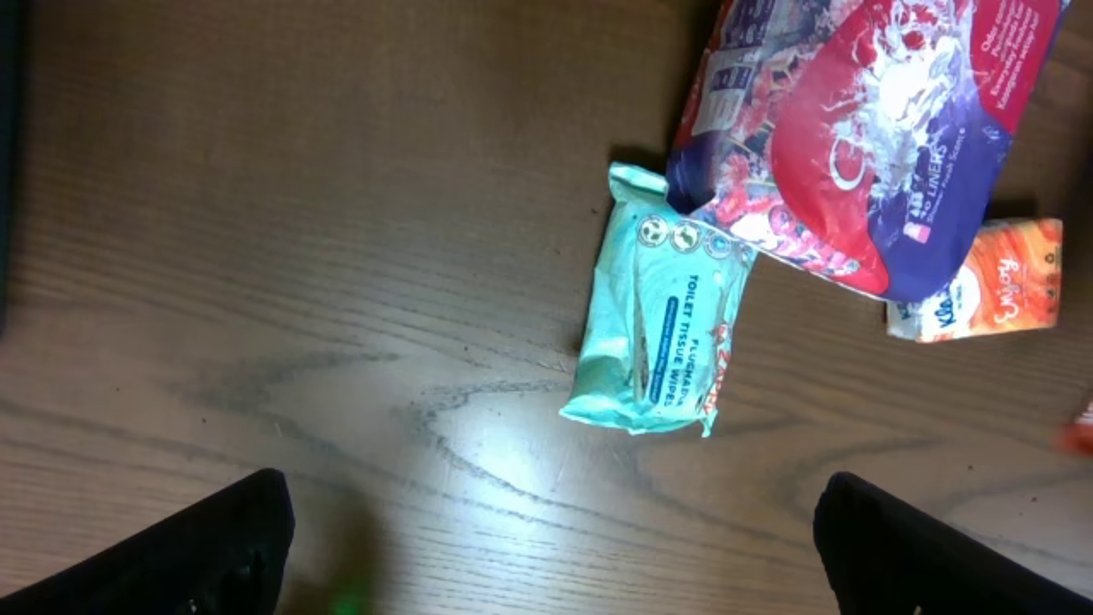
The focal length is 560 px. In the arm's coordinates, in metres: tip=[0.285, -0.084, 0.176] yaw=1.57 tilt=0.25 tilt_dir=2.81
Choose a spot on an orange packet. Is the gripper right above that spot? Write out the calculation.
Orange packet: pixel (999, 298)
Where the gripper would land: (518, 292)
Gap right in the picture ≈ 0.227 m
Gap up in the picture ≈ 0.004 m
Picture right, in the arm's axes = (cos(yaw), sin(yaw)) = (cos(1.57), sin(1.57)) = (0.001, 1.000)
Picture up, in the arm's axes = (-sin(yaw), cos(yaw)) = (-1.000, 0.001)
Move = gap right × picture right + gap up × picture up = 0.227 × (0.001, 1.000) + 0.004 × (-1.000, 0.001) = (-0.004, 0.227) m
Goal = tip + move = (0.285, -0.084) + (-0.004, 0.227) = (0.281, 0.143) m
Distance to move = √((-0.004)² + 0.227²) = 0.227 m
Lined up (within 0.02 m)? 0.227 ≥ 0.02, so no
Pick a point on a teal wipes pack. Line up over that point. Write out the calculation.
Teal wipes pack: pixel (673, 267)
Where the gripper would land: (518, 292)
Gap right in the picture ≈ 0.068 m
Gap up in the picture ≈ 0.018 m
Picture right, in the arm's axes = (cos(yaw), sin(yaw)) = (cos(1.57), sin(1.57)) = (0.001, 1.000)
Picture up, in the arm's axes = (-sin(yaw), cos(yaw)) = (-1.000, 0.001)
Move = gap right × picture right + gap up × picture up = 0.068 × (0.001, 1.000) + 0.018 × (-1.000, 0.001) = (-0.018, 0.068) m
Goal = tip + move = (0.285, -0.084) + (-0.018, 0.068) = (0.267, -0.016) m
Distance to move = √((-0.018)² + 0.068²) = 0.070 m
Lined up before moving (within 0.02 m)? 0.070 ≥ 0.02, so no
